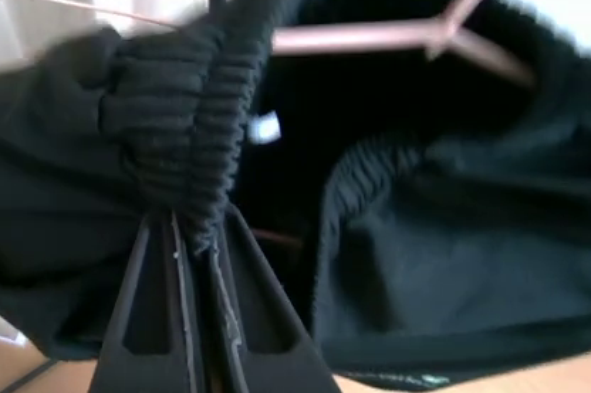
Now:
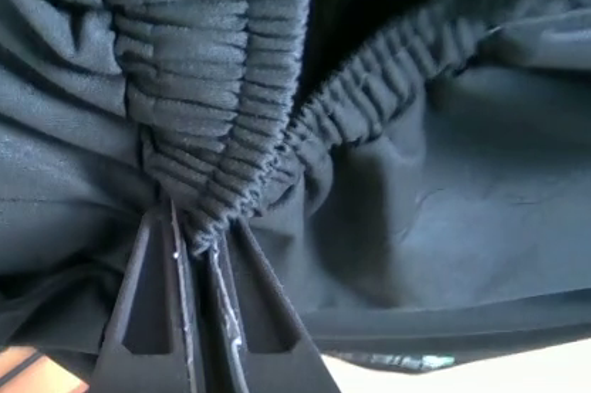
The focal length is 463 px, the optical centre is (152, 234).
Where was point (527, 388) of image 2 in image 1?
out of view
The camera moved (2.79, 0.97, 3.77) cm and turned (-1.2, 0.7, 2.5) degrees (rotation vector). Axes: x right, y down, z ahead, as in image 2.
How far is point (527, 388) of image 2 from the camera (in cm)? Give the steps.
Same point in image 1: out of view, so can't triangulate
Depth ≈ 105.3 cm
